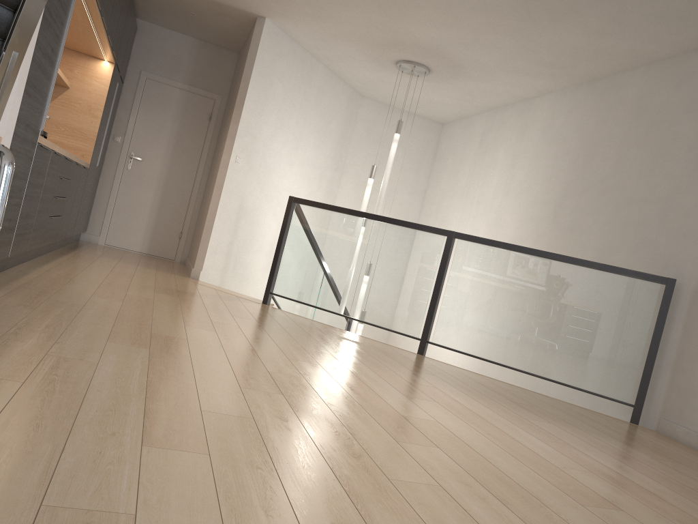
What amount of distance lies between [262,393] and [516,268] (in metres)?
2.67

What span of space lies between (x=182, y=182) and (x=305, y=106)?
71.7 inches

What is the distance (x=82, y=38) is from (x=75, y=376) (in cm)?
426

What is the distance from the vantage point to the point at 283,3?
553cm

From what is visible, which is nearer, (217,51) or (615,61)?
(615,61)

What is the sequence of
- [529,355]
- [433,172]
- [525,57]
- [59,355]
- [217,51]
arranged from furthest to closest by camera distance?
[433,172]
[217,51]
[525,57]
[529,355]
[59,355]

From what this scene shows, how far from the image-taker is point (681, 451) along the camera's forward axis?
3.48 metres

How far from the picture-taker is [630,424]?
3966 millimetres

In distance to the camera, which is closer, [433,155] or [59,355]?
[59,355]

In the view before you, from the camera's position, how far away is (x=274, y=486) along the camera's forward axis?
1550 millimetres

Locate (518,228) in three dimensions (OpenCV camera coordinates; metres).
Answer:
(1.69, -0.34, 6.05)

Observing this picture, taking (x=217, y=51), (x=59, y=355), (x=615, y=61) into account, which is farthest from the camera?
(x=217, y=51)

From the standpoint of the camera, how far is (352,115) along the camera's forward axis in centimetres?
792

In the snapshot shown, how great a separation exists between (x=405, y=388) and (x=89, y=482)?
2124 mm

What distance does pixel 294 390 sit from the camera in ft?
8.49

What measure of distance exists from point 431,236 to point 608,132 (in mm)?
1803

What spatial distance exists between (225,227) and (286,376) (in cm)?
365

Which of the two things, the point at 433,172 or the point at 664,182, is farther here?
the point at 433,172

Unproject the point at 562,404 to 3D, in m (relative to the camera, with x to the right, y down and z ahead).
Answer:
(1.44, 0.96, 4.09)

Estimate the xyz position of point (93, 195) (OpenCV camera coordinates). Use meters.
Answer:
(-2.95, -0.77, 6.98)

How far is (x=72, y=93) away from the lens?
5.89m

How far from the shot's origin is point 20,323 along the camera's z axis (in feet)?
8.35

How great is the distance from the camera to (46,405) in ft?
5.58
